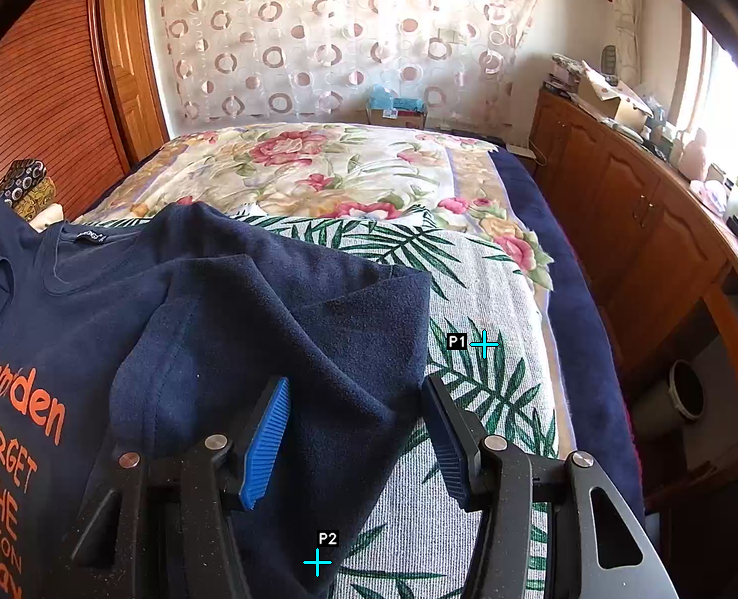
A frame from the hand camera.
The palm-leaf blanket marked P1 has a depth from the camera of 147 millimeters.
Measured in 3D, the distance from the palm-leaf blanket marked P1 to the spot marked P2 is 122 millimeters.
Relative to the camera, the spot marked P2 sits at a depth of 80 millimeters.
